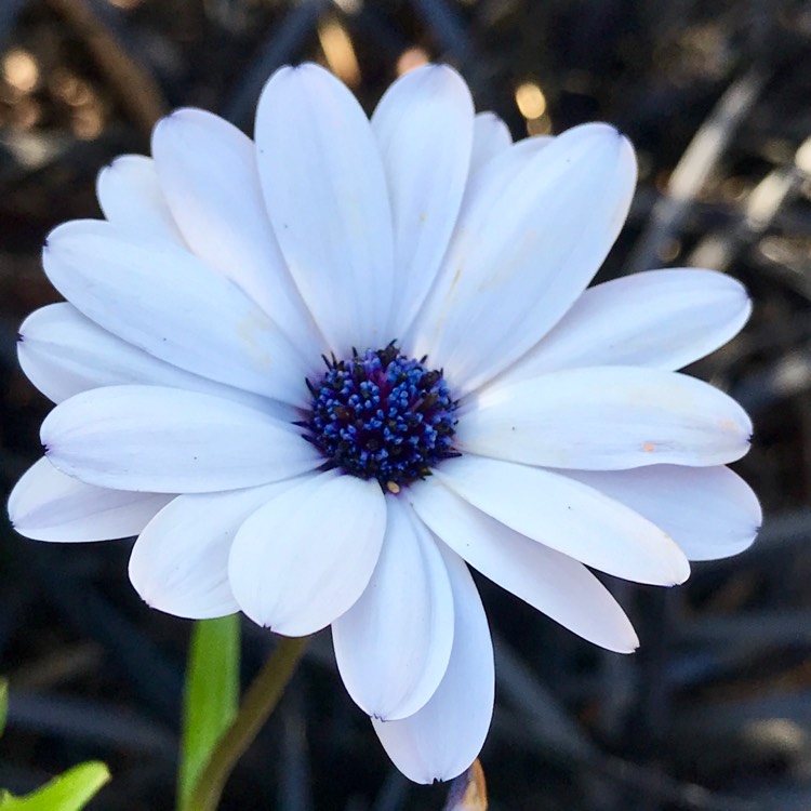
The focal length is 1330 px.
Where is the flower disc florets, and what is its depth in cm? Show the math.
Pixel: (382, 416)
Opposite edges: (307, 385), (452, 441)
Size in the image = √((452 - 307)² + (441 - 385)²) = 155 px
Actual size ≈ 1.3 cm
Distance from the camera = focal length · actual size / size in the image = 1330 · 1.3 / 155 = 11.2 cm
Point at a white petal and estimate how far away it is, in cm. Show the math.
Pixel: (606, 421)
Opposite edges: (461, 419), (750, 423)
Size in the image = √((750 - 461)² + (423 - 419)²) = 289 px
Actual size ≈ 2.2 cm
Distance from the camera = focal length · actual size / size in the image = 1330 · 2.2 / 289 = 10.1 cm
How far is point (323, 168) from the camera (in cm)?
10.7
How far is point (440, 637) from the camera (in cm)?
9.2
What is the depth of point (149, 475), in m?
0.092
